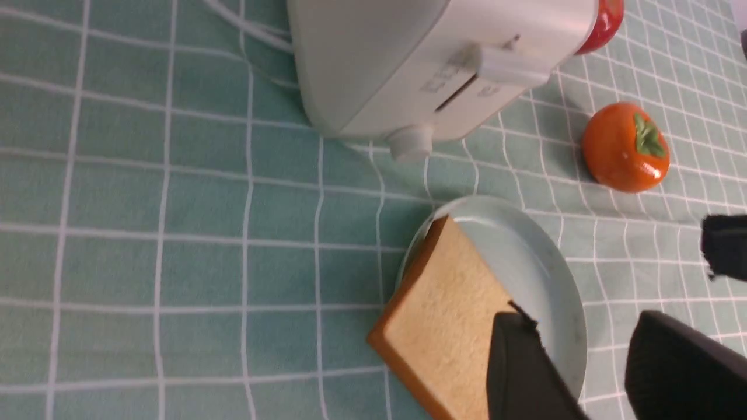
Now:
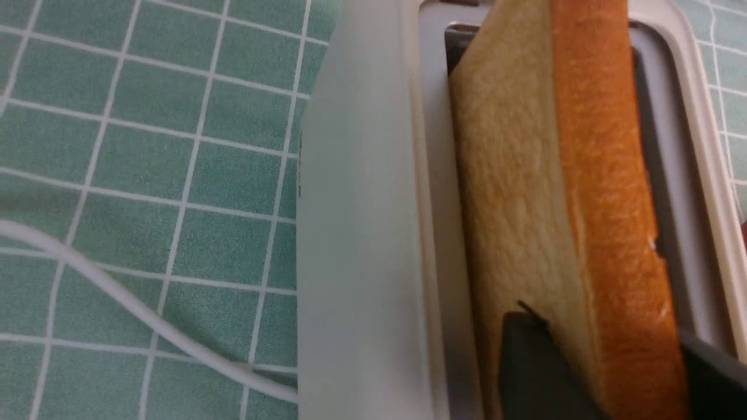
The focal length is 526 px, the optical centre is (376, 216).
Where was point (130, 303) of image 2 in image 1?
out of view
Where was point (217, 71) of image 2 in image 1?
out of view
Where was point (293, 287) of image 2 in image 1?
out of view
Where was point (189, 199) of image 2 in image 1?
out of view
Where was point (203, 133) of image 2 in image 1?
out of view
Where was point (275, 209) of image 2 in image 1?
out of view
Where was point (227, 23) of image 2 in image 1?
out of view
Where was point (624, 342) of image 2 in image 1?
on the gripper
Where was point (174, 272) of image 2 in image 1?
out of view
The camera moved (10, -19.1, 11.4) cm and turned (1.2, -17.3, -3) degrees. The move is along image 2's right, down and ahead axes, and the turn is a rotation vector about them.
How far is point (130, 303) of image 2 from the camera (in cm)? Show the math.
In image 1: out of view, so can't triangulate
Estimated depth ≈ 25.9 cm
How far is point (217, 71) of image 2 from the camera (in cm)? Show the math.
In image 1: out of view, so can't triangulate
Estimated depth ≈ 30.8 cm
